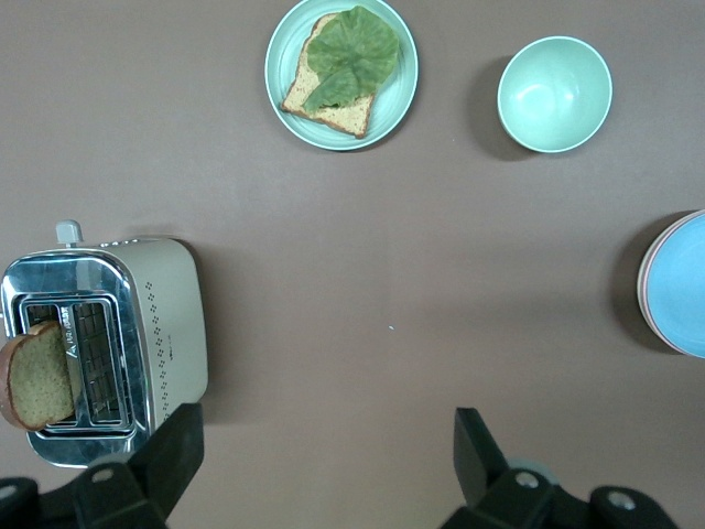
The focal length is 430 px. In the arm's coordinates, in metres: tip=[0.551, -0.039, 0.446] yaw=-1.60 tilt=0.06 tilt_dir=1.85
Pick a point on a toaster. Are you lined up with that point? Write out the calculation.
Toaster: pixel (123, 298)
Spot straight below the gripper: (367, 279)
Gap right in the picture ~ -0.250 m
Gap up in the picture ~ 0.007 m (measured in the arm's xy plane; from this camera angle, the point appears below the landing spot)
Picture right, in the arm's axes = (cos(yaw), sin(yaw)) = (cos(-1.60), sin(-1.60)) = (-0.029, -1.000)
Picture up, in the arm's axes = (-sin(yaw), cos(yaw)) = (1.000, -0.029)
Move = gap right * picture right + gap up * picture up = -0.250 * (-0.029, -1.000) + 0.007 * (1.000, -0.029) = (0.014, 0.250) m
Target = tip + move = (0.551, -0.039) + (0.014, 0.250) = (0.565, 0.211) m
Distance to move = sqrt(0.014**2 + 0.250**2) = 0.250 m
Lined up (within 0.02 m)? 0.250 >= 0.02, so no
